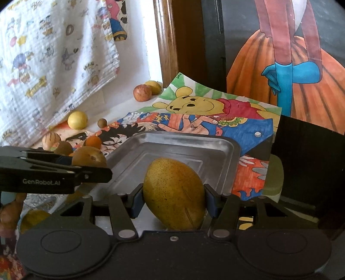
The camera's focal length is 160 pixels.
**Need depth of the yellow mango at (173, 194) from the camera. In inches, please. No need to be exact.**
4 inches

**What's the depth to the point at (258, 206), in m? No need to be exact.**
0.07 metres

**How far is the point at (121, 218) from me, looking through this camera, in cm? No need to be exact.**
7 centimetres

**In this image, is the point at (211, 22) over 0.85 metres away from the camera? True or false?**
false

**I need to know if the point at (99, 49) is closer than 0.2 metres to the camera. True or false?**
false

